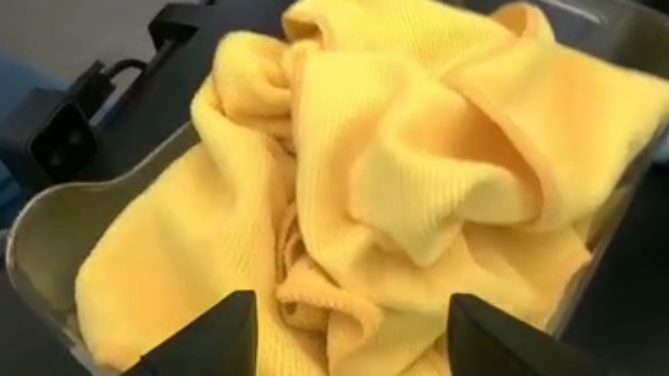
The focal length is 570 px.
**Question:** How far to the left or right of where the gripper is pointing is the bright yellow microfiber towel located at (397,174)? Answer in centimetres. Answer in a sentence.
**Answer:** The side-to-side move that centers the gripper on the bright yellow microfiber towel located at (397,174) is 1.6 cm right.

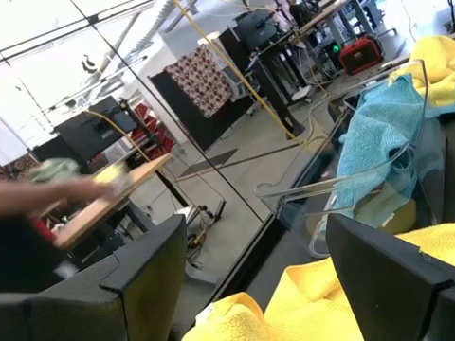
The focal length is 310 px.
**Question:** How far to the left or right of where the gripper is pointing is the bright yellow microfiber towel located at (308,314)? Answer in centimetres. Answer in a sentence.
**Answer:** The side-to-side move that centers the gripper on the bright yellow microfiber towel located at (308,314) is 4.9 cm right.

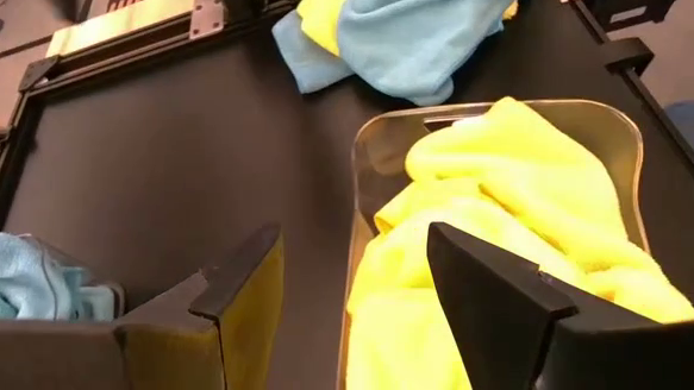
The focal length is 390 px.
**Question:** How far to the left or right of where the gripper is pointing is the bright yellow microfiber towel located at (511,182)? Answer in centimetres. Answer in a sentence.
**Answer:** The side-to-side move that centers the gripper on the bright yellow microfiber towel located at (511,182) is 9.7 cm right.

